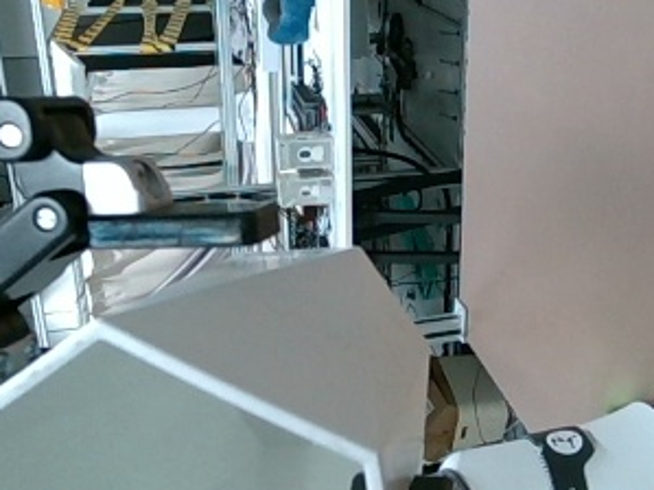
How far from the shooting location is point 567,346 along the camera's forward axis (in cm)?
113.6

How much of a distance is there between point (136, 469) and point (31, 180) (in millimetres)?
97

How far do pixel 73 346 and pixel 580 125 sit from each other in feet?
3.143

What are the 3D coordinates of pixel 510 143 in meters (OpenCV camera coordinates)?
(0.281, -0.155, 1.262)

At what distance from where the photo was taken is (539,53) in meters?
1.124

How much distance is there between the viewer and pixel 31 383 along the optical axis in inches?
5.98

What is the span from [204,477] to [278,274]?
0.194 ft

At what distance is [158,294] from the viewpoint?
162mm

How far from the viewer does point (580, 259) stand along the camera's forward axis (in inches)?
41.67

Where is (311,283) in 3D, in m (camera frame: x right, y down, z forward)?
(-0.003, 0.008, 0.174)

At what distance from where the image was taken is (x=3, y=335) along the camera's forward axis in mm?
259

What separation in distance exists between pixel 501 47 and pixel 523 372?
0.508m

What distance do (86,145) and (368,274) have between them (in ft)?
0.339

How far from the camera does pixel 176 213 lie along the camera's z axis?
0.237m

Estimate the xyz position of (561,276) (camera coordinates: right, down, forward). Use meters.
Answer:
(0.320, 0.043, 1.127)

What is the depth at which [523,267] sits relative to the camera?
1.264m

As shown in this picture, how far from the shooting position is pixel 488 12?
130.0cm
